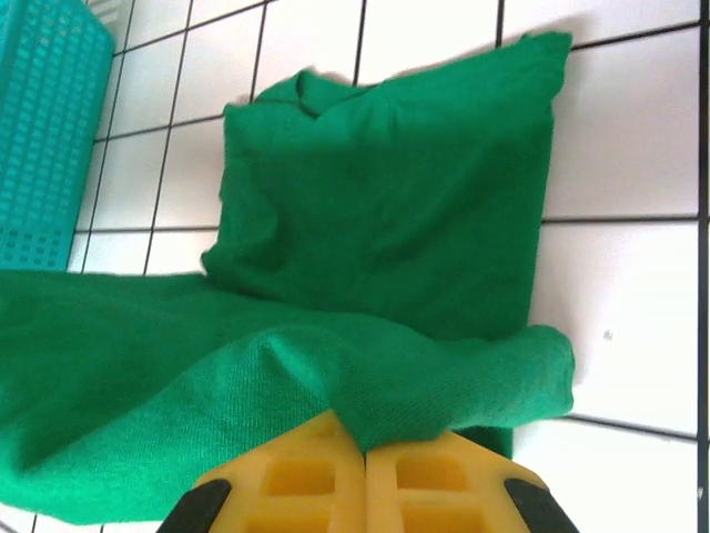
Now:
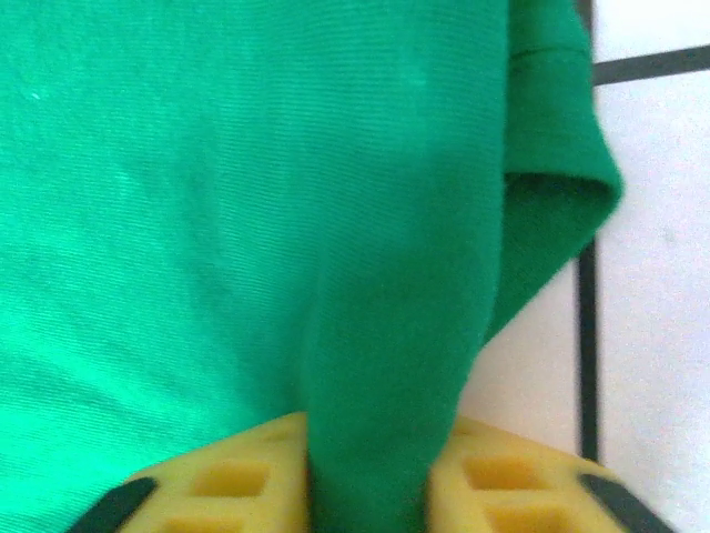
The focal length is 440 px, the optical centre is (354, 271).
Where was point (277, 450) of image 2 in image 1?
moved
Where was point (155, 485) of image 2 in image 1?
on the gripper
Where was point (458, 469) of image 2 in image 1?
on the gripper
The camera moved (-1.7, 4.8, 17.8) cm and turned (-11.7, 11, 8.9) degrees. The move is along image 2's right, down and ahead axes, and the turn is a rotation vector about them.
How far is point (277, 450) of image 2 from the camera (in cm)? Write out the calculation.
In image 1: it moved, so can't triangulate
Estimated depth: about 7.2 cm
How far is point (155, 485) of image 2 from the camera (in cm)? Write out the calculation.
In image 1: it moves with the camera, so can't triangulate
Estimated depth: about 6.2 cm
